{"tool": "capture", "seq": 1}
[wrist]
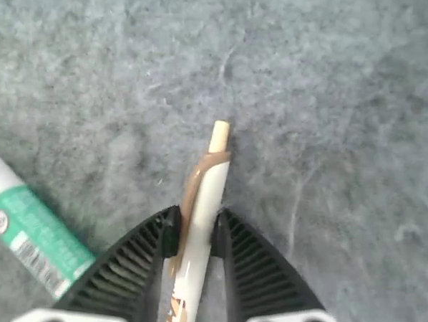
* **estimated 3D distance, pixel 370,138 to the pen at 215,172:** 2.3 in.
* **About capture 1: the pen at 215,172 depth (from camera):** 4.9 in.
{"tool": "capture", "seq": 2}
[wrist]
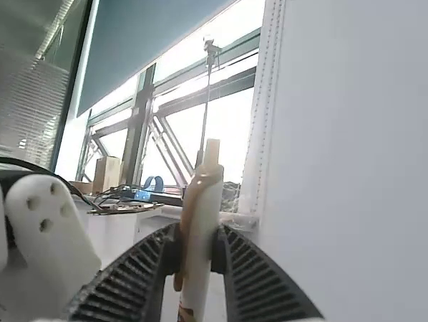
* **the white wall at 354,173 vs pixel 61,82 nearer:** The white wall at 354,173.
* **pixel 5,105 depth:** 79.7 in.
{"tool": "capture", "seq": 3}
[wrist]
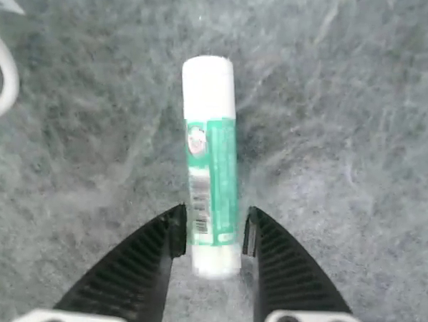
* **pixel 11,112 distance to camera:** 5.5 in.
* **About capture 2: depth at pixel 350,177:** 19.0 in.
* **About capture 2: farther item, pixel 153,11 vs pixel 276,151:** Pixel 153,11.
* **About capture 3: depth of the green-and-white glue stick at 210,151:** 4.9 in.
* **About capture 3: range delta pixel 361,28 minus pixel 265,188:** -1.4 in.
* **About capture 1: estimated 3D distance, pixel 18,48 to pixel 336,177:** 5.6 in.
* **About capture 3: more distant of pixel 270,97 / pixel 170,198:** Pixel 170,198.
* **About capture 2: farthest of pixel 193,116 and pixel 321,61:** Pixel 193,116.
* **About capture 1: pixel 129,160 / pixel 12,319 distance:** 3.6 in.
